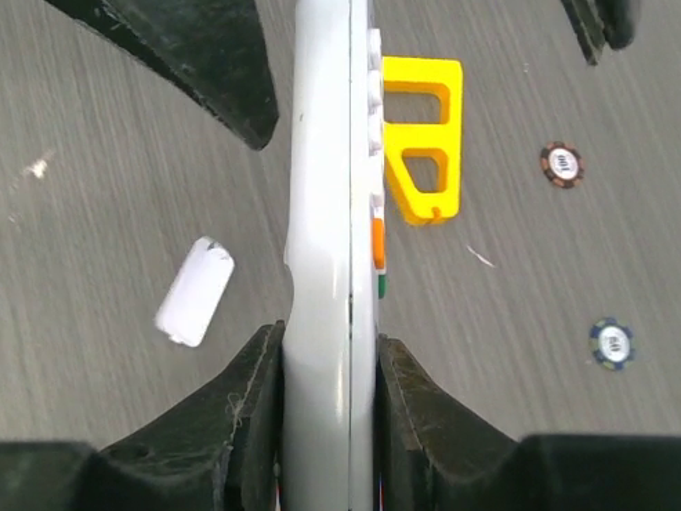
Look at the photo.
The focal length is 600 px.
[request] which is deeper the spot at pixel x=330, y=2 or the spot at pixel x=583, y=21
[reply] The spot at pixel x=330, y=2.
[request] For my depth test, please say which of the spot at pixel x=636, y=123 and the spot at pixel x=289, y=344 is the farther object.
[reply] The spot at pixel x=636, y=123.
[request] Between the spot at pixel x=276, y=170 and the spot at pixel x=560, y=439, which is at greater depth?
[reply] The spot at pixel x=276, y=170.
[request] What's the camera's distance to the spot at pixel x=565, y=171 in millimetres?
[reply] 478 mm.
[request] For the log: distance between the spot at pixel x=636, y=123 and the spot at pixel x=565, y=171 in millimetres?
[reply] 103 mm.
